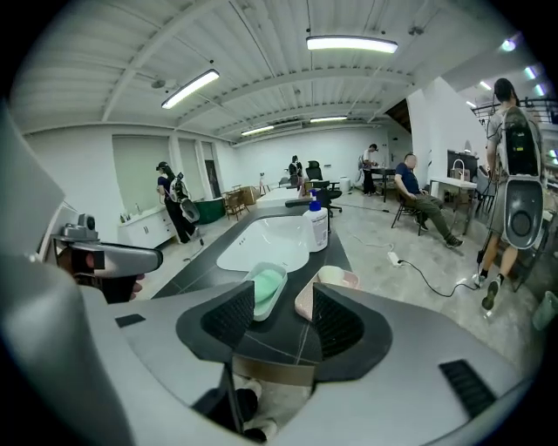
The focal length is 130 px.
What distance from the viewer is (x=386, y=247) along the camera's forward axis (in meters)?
1.381

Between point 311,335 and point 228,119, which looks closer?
point 311,335

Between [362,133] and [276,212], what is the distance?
17.525ft

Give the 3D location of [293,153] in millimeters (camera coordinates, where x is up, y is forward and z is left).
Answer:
(2486, 4692, -477)

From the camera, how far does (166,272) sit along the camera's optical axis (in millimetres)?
1487

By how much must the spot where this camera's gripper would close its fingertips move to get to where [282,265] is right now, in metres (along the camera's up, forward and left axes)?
(-0.144, 0.447, -0.016)

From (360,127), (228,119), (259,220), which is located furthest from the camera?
(360,127)

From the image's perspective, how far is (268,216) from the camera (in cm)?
75.1

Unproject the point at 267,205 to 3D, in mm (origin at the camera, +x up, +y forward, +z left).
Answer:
(247, 2252, 231)

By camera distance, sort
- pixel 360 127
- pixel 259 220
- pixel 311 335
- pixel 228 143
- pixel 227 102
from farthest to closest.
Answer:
pixel 228 143
pixel 360 127
pixel 227 102
pixel 259 220
pixel 311 335

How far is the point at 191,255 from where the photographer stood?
1878 millimetres

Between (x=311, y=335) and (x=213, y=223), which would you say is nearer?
(x=311, y=335)

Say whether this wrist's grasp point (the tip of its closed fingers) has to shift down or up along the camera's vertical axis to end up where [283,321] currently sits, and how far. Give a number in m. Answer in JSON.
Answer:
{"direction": "down", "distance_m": 0.120}

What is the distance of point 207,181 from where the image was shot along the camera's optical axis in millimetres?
4071

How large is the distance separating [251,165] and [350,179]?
3874mm

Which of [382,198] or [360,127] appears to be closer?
[382,198]

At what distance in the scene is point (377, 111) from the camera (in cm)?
264.8

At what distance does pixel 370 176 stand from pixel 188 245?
201.84 inches

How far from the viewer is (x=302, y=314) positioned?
7.64 inches

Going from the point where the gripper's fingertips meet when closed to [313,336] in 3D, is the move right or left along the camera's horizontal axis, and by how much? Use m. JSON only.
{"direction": "right", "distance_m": 0.057}

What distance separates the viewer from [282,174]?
197.18 inches

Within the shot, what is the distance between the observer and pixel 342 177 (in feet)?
15.058

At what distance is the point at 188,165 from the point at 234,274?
4535 mm

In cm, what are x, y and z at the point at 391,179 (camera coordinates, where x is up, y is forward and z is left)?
(113.4, 298.5, -310.6)

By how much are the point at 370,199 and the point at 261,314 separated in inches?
164.82

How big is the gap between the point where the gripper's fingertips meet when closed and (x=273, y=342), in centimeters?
14.6

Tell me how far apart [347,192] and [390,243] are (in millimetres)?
3405
